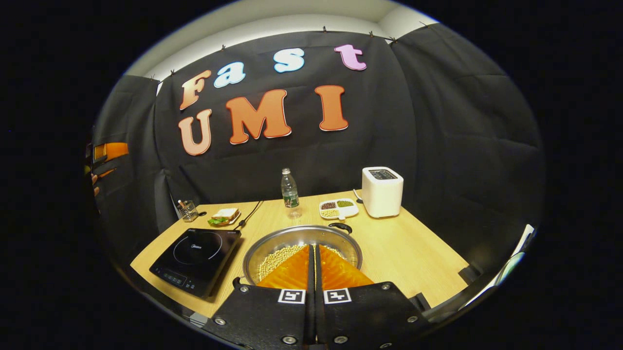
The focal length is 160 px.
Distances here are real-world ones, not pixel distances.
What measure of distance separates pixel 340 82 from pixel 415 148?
625mm

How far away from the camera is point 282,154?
80.6 cm

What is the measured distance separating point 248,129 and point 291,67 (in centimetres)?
47.8

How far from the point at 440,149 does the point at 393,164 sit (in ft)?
1.028

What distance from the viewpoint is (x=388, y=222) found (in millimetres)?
460

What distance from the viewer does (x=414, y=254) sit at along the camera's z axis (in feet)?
0.953

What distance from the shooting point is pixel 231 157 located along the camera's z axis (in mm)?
791

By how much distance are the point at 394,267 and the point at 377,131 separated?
2.453ft

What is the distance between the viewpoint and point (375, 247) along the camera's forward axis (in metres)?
0.363

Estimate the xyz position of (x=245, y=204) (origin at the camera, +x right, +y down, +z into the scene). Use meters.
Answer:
(-0.358, 0.157, 0.755)

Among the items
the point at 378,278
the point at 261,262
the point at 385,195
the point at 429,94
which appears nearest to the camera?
the point at 378,278

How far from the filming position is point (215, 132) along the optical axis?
736 millimetres

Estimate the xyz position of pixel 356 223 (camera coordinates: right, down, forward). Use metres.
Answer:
(0.146, 0.173, 0.493)

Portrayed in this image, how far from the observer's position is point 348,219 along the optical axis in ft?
1.713

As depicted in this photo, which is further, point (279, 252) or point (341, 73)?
point (341, 73)

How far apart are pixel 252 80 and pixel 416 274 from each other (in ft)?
3.743

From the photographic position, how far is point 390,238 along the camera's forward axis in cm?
38.0

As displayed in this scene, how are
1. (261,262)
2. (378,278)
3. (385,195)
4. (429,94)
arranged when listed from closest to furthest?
(378,278), (261,262), (385,195), (429,94)

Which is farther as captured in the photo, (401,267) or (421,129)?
(421,129)

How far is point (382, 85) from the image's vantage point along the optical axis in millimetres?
689

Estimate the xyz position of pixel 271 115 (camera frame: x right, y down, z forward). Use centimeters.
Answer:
(-21.7, -37.7, 73.8)

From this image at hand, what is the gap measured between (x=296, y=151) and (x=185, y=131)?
73.7cm
